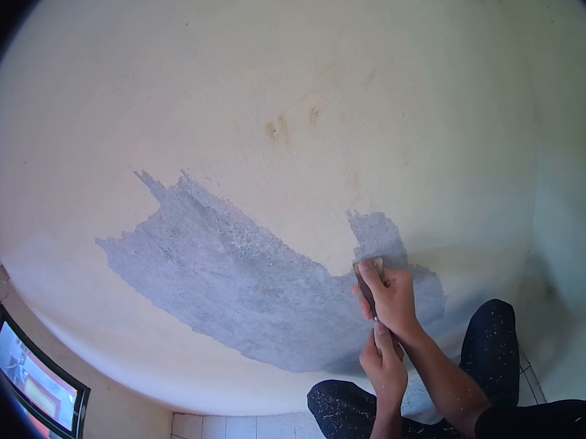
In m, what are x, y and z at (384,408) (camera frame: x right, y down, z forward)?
(0.135, 0.298, 0.239)

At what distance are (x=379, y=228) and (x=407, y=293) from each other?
11.3 cm

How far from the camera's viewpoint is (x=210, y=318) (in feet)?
1.402

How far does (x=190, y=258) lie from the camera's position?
34.1 cm

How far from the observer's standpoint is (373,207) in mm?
296

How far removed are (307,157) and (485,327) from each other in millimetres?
556

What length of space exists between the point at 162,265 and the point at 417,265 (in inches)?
18.04

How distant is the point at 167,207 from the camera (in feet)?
0.956

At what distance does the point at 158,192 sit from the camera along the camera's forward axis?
0.277m

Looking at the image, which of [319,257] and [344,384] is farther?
[344,384]

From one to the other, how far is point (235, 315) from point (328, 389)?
1.183 ft

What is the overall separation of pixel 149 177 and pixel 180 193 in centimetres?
5.5

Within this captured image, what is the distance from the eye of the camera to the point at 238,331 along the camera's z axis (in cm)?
45.2

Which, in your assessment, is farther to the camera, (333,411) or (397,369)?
(333,411)

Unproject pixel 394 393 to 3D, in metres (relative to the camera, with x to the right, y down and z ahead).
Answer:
(0.146, 0.264, 0.239)

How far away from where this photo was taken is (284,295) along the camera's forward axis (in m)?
0.386

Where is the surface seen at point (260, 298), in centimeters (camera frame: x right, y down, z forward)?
(-6.0, 14.3, 39.0)

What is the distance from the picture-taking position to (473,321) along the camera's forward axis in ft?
1.337

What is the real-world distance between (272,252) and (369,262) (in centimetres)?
15.0

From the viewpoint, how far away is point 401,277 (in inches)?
12.19

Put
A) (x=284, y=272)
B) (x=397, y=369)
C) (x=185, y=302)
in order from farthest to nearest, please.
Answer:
(x=185, y=302) > (x=284, y=272) > (x=397, y=369)

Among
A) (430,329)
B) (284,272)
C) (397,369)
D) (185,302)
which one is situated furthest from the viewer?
(430,329)

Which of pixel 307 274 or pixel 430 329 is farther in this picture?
pixel 430 329
